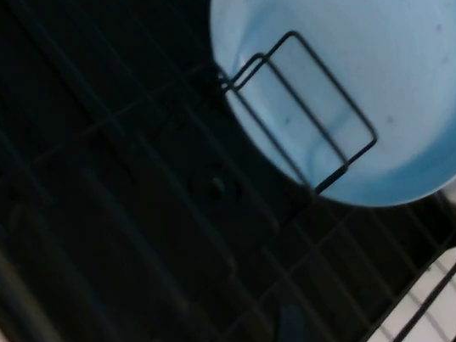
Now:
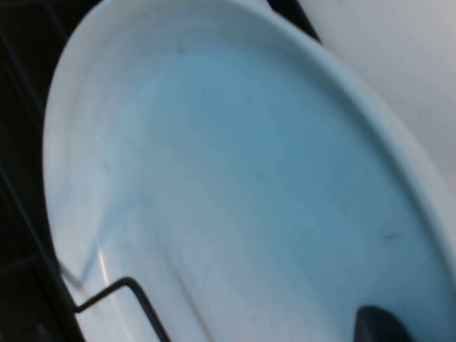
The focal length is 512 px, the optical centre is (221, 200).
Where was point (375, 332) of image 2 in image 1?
on the gripper
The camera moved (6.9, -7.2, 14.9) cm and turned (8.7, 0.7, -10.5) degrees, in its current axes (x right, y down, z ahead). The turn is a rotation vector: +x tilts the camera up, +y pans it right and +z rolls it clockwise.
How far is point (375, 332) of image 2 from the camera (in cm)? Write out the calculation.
Match in image 1: it moves with the camera, so can't triangulate
Estimated depth ≈ 9.9 cm
